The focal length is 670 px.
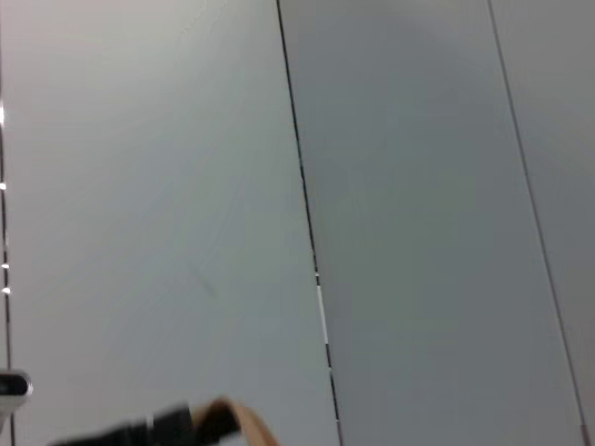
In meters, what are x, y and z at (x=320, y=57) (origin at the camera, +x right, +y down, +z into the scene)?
(0.034, -0.241, 0.981)

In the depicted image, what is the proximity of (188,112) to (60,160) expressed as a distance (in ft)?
0.628

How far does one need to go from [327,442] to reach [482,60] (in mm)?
545

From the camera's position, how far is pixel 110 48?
0.936 metres

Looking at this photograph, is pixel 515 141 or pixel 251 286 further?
pixel 251 286

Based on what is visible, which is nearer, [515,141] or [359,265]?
[515,141]

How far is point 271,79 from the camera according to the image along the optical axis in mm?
1048

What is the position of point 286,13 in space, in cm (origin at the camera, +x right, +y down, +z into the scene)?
(-1.7, -32.8, 106.7)

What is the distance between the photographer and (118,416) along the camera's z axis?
0.815 meters

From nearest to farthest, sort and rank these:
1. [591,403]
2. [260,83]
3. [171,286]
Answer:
[591,403], [171,286], [260,83]

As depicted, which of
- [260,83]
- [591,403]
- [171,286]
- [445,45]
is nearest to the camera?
[591,403]

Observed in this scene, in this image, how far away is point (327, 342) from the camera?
962 millimetres

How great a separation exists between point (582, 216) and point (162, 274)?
0.521m

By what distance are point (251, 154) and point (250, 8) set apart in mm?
242

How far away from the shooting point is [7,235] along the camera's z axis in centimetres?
81.3

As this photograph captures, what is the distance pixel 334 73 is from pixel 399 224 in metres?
0.256

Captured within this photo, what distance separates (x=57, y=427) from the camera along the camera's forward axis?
0.782 meters

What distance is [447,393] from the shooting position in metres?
0.757

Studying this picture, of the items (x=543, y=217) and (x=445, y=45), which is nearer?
(x=543, y=217)

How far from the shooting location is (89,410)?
802 mm

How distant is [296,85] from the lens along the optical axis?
1.037 m

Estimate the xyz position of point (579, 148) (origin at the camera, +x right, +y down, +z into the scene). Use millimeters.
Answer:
(261, -69, 619)

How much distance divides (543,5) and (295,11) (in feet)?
1.557
